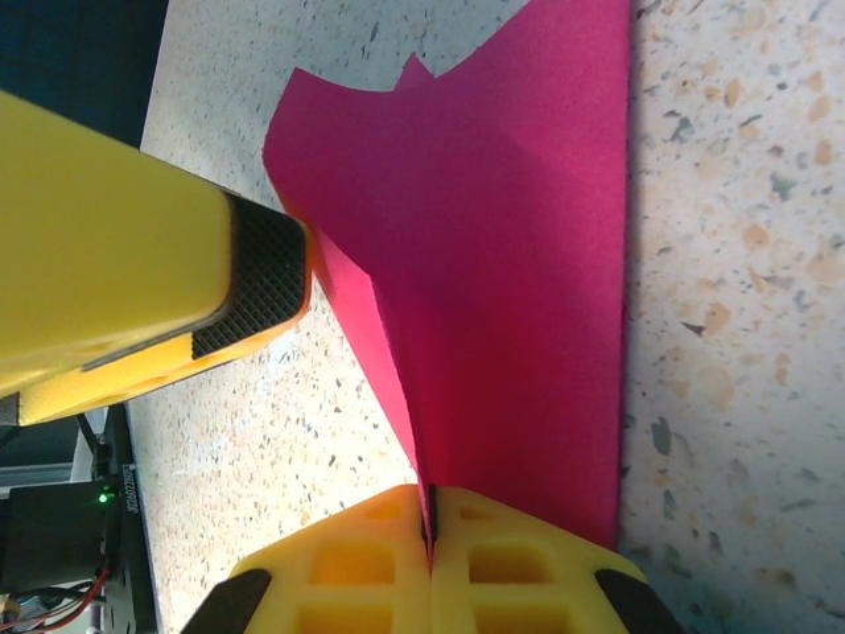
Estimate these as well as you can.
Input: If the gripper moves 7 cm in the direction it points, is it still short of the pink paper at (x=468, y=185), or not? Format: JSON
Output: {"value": false}
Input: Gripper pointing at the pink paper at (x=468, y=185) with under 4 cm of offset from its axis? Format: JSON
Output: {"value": false}
